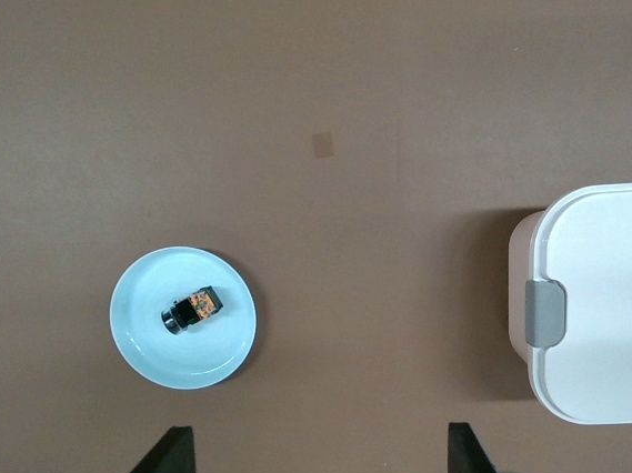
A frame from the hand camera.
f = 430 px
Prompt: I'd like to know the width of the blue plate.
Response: 187 mm.

